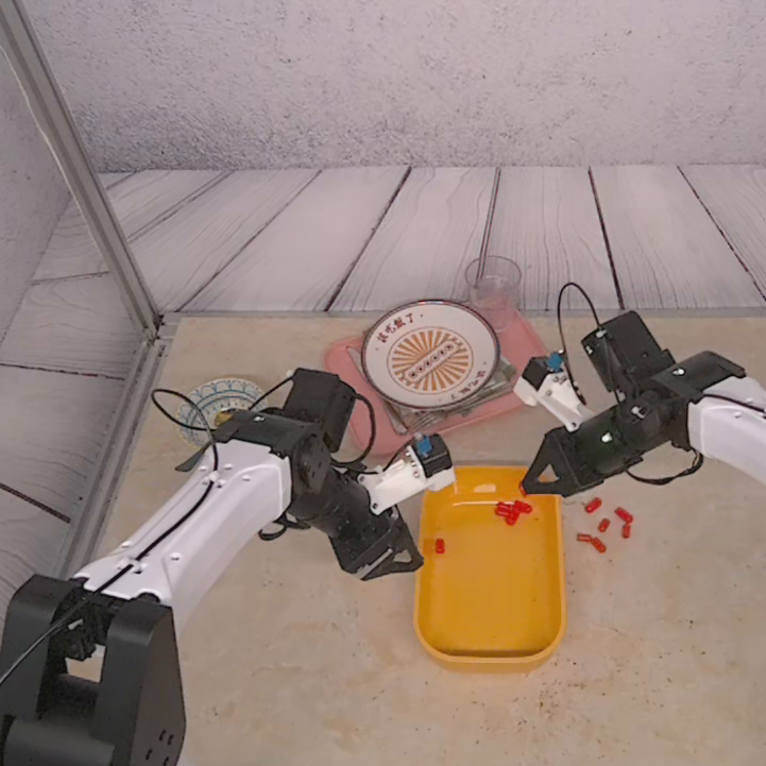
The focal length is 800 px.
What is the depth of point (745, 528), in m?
1.01
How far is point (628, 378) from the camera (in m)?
0.74
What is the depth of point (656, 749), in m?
0.83
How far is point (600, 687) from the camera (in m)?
0.87
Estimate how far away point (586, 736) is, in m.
0.84
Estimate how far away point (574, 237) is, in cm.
117.4
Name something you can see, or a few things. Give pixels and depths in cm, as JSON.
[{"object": "clear plastic cup", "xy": [493, 282], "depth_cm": 122.1}, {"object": "white plate orange sunburst pattern", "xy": [432, 354], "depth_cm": 116.3}]
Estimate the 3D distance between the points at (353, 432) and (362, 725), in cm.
37.7
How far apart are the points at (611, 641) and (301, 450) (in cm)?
46.1
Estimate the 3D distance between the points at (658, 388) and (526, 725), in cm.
40.9
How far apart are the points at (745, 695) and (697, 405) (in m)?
0.40
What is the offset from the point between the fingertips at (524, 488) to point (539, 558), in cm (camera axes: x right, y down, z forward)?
2.2, 9.5, 7.7
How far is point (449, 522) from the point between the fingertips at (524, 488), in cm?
16.0
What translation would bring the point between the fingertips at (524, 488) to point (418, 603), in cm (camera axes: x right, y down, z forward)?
-11.6, 12.3, -1.4
